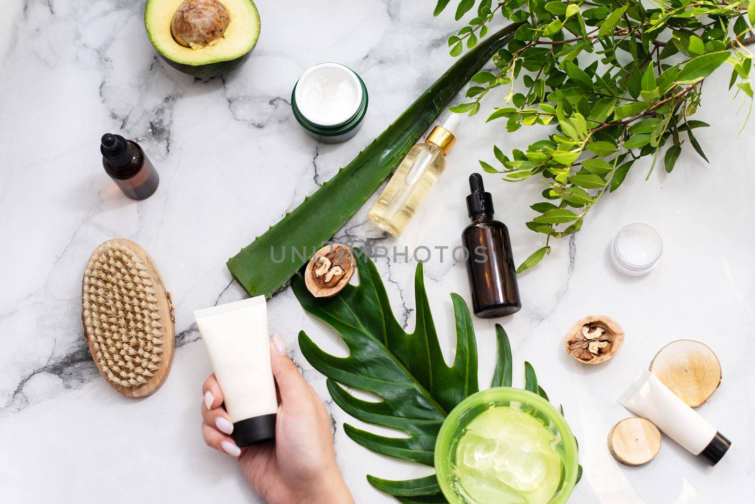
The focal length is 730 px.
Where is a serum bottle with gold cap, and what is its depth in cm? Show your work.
Pixel: (414, 179)
Edges: (381, 227), (457, 114)
Size in the image = sqrt((457 - 381)^2 + (227 - 114)^2) = 136 px
True size: about 10.6 cm
Distance = focal length * true size / size in the image = 730 * 10.6 / 136 = 56.9 cm
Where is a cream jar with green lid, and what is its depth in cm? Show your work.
Pixel: (330, 102)
Edges: (322, 63), (338, 142)
Size in the image = sqrt((338 - 322)^2 + (142 - 63)^2) = 81 px
True size: about 6.2 cm
Distance = focal length * true size / size in the image = 730 * 6.2 / 81 = 55.9 cm
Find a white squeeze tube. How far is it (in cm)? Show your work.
Pixel: (242, 365)
Edges: (229, 303), (257, 442)
Size in the image = sqrt((257 - 229)^2 + (442 - 303)^2) = 142 px
True size: about 9.8 cm
Distance = focal length * true size / size in the image = 730 * 9.8 / 142 = 50.4 cm
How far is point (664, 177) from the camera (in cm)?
57.8
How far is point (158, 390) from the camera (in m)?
0.56
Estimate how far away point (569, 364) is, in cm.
56.1
